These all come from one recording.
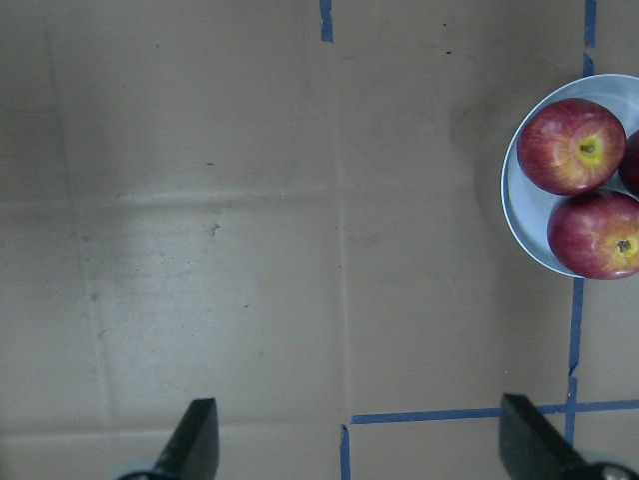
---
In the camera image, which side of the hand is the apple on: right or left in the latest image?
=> right
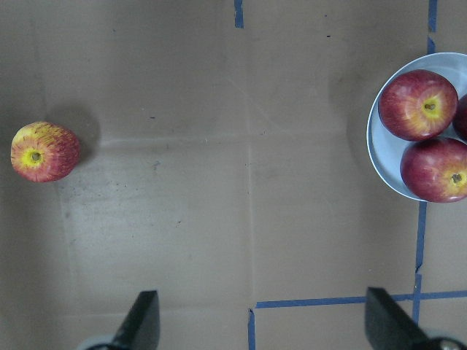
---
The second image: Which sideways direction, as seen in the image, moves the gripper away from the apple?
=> right
